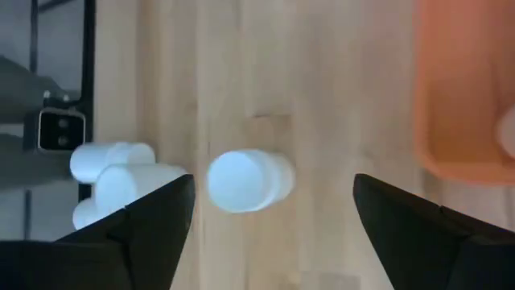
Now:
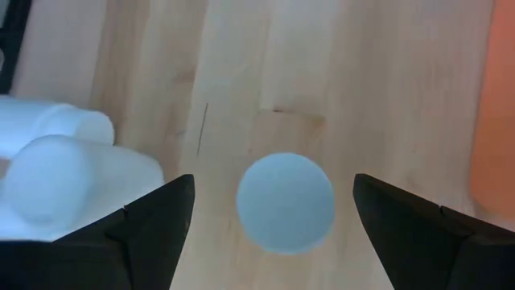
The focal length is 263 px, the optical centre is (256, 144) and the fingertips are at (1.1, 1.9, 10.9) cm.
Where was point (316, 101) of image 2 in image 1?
[284, 103]
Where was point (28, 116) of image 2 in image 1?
[100, 154]
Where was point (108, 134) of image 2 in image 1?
[150, 157]
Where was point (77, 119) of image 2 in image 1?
[129, 151]
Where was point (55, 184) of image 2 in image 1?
[119, 193]
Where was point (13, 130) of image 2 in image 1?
[95, 165]
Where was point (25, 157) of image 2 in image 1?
[101, 181]
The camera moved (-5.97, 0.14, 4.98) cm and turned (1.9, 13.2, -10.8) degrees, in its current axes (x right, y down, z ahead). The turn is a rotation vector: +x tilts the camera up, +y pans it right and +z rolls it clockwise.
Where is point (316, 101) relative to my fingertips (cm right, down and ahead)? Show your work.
In image 1: (284, 103)
Lens distortion: small
Corrected for the turn = (284, 103) rotated by (-1.9, -13.2, 10.8) degrees = (230, 112)
Disparity in x = 230 − 316 = -86 px
Pixels from centre = 230 − 256 = -26 px
Depth = (focal length × move right − pixels from centre × move ahead) / disparity = (263 × (-5.97) − (-26) × 4.98) / (-86) = (-1570.11 − (-129.48)) / (-86) = -1440.63 / (-86) = 16.8 cm
Right of the camera = (x − centre x) × depth / focal length = (316 − 256) × 16.8 / 263 = 3.8 cm
Down from the camera = (y − centre y) × depth / focal length = (101 − 144) × 16.8 / 263 = -2.7 cm
From the fingertips = (right, down, depth) − fingertips = (3.8, -2.7, 16.8) − (1.1, 1.9, 10.9) = (2.7, -4.6, 5.9) cm
If I closed now, would that point be between the fingertips? no
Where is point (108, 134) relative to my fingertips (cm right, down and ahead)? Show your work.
In image 1: (150, 157)
Lens distortion: small
Corrected for the turn = (150, 157) rotated by (-1.9, -13.2, 10.8) degrees = (69, 139)
Disparity in x = 69 − 108 = -39 px
Pixels from centre = 69 − 256 = -187 px
Depth = (focal length × move right − pixels from centre × move ahead) / disparity = (263 × (-5.97) − (-187) × 4.98) / (-39) = (-1570.11 − (-931.26)) / (-39) = -638.85 / (-39) = 16.4 cm
Right of the camera = (x − centre x) × depth / focal length = (108 − 256) × 16.4 / 263 = -9.2 cm
Down from the camera = (y − centre y) × depth / focal length = (134 − 144) × 16.4 / 263 = -0.6 cm
From the fingertips = (right, down, depth) − fingertips = (-9.2, -0.6, 16.4) − (1.1, 1.9, 10.9) = (-10.3, -2.5, 5.5) cm
If I closed now, would that point be between the fingertips? no
